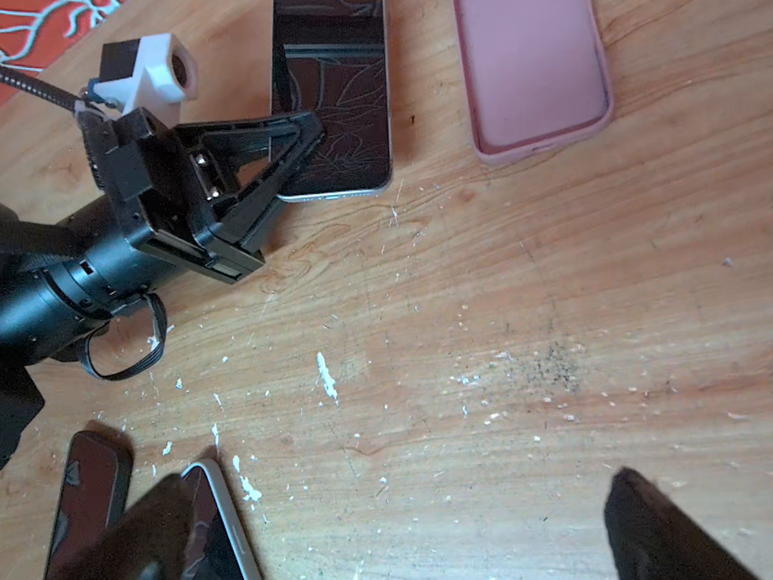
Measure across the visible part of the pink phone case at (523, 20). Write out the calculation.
True size: about 7.5 cm
Edge pixels: (458, 35), (592, 5)
Size in the image = sqrt((592 - 458)^2 + (35 - 5)^2) = 137 px
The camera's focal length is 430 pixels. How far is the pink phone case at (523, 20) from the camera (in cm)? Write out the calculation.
Distance from the camera = focal length * true size / size in the image = 430 * 7.5 / 137 = 23.5 cm
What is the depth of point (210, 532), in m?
0.28
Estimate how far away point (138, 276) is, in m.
0.23
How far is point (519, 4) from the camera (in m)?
0.25
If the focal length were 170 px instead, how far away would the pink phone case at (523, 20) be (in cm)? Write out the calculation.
Distance from the camera = focal length * true size / size in the image = 170 * 7.5 / 137 = 9.3 cm
